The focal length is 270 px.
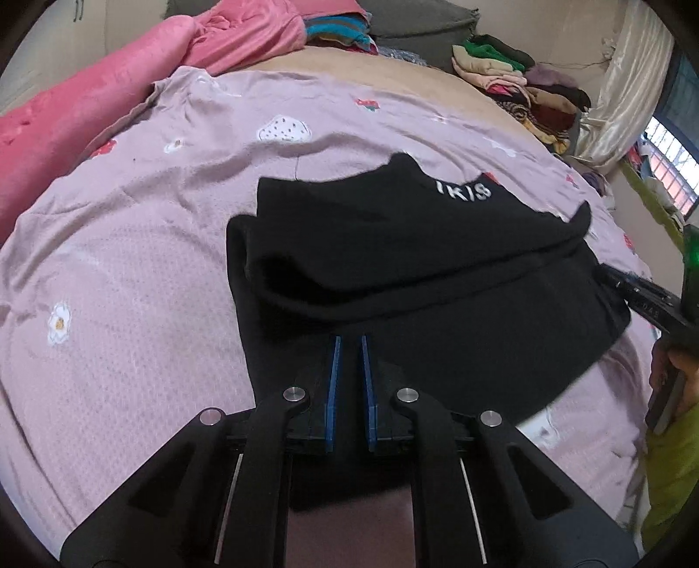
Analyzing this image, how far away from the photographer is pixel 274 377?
0.119 meters

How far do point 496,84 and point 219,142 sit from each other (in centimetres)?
165.9

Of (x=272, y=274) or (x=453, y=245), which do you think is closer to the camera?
(x=272, y=274)

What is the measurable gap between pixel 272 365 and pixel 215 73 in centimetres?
73.4

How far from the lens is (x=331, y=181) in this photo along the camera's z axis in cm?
22.0

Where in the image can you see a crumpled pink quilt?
(88, 101)

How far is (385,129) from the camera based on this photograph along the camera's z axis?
34.9 cm

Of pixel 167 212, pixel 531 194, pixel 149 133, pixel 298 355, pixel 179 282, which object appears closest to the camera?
pixel 298 355

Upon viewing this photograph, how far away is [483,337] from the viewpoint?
0.507 feet

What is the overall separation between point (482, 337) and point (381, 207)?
127 mm

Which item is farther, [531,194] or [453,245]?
[531,194]

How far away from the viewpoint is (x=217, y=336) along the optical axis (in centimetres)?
13.8

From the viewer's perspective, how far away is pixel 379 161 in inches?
10.49

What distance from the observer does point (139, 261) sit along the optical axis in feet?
0.482

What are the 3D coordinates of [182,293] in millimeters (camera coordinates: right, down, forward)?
(-104, 9, 145)

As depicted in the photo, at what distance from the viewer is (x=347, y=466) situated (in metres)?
0.098

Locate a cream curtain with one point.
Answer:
(629, 78)

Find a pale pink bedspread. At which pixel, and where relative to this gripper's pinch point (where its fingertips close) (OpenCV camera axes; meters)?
(130, 271), offset (-0.152, -0.039, 0.011)

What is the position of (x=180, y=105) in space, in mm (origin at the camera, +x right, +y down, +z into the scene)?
(-283, -290, 314)

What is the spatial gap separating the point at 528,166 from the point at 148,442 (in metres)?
0.689
